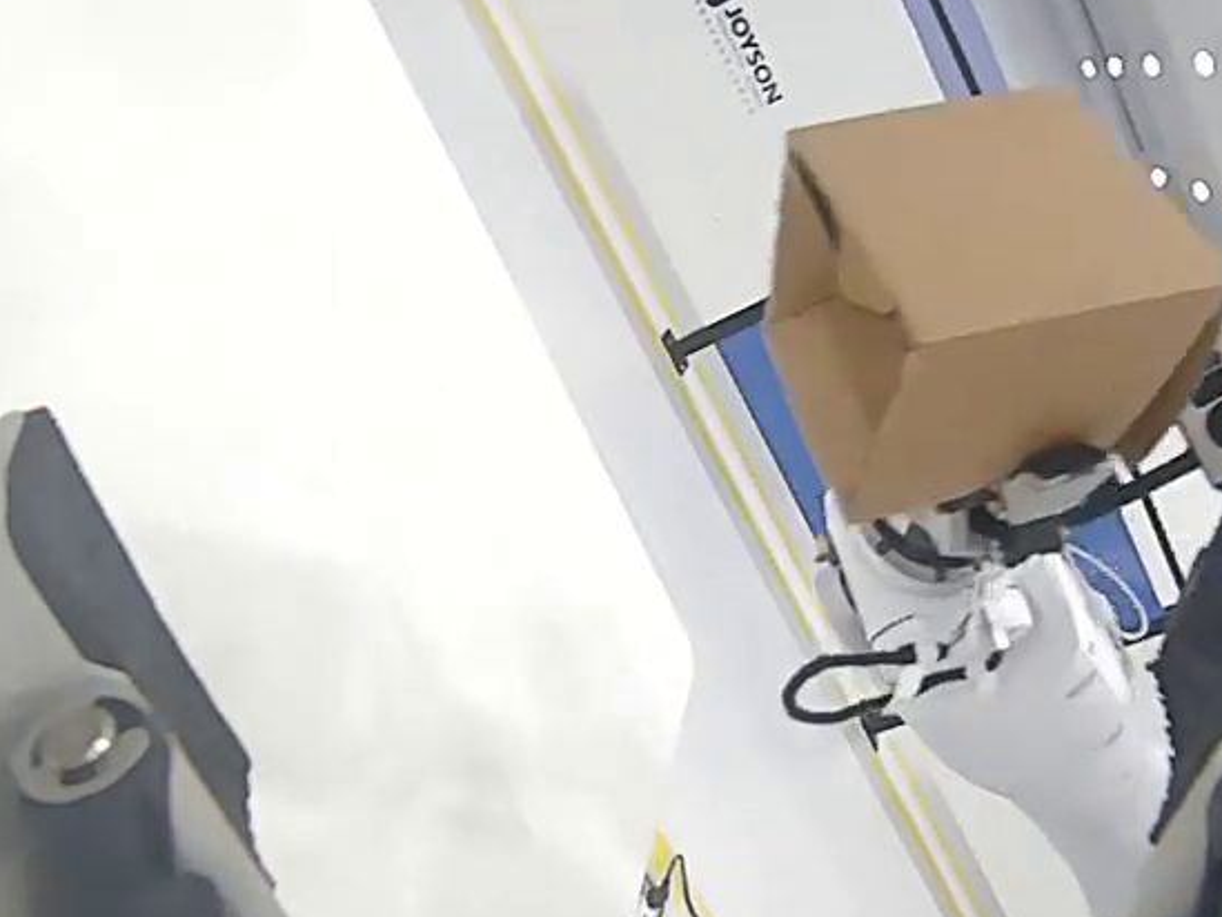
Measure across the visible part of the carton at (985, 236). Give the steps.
True size: about 9.4 cm
Edge pixels: (953, 101), (1036, 449)
Apparent size = sqrt((1036 - 953)^2 + (449 - 101)^2) = 358 px
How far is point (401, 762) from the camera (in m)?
0.452
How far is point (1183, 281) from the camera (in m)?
0.245
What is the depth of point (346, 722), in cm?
42.9
